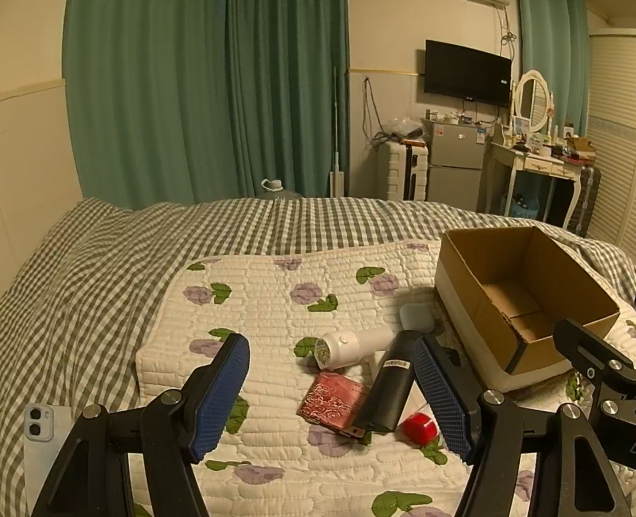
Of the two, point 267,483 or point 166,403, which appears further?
point 267,483

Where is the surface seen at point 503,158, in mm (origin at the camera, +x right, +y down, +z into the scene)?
(1341, -735, 1740)

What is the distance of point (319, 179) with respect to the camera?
2.339 meters

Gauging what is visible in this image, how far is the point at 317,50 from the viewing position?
180.5 cm

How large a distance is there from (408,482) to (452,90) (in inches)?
90.90

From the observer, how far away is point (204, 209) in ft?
2.142

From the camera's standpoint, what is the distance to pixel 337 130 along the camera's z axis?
2.135m

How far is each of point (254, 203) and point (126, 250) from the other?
30.7 centimetres

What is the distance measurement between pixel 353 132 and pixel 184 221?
1798 mm

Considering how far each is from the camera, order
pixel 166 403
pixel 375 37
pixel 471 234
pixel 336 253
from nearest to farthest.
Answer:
pixel 166 403, pixel 471 234, pixel 336 253, pixel 375 37

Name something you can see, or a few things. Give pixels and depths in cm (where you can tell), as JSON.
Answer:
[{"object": "red cap", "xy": [420, 428], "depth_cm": 24.1}, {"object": "white phone", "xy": [39, 438]}, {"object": "red patterned box", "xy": [329, 397], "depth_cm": 28.3}, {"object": "grey-blue case", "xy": [416, 317], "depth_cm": 38.9}]

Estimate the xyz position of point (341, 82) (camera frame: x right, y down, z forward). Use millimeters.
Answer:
(166, -1316, 1909)

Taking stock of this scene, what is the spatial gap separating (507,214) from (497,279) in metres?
1.783

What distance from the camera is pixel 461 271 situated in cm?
32.8

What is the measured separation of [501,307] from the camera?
388 millimetres

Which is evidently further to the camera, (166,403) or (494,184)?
(494,184)

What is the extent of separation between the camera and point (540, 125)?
168.1 centimetres

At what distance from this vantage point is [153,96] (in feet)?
3.500
